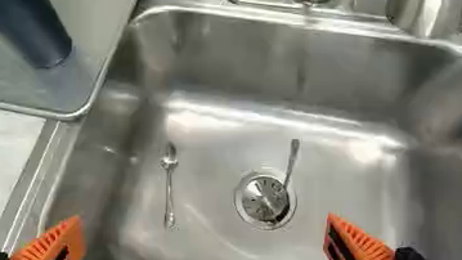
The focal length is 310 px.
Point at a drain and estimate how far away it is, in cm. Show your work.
Position in the image: (264, 204)
Endpoints: (239, 182), (288, 220)
Span in the image = sqrt((288 - 239)^2 + (220 - 182)^2) = 62 px
True span: about 10.8 cm
Depth = focal length * true span / span in the image = 310 * 10.8 / 62 = 54.0 cm
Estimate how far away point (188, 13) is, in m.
0.466
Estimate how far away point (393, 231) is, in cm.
51.0
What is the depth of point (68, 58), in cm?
43.6
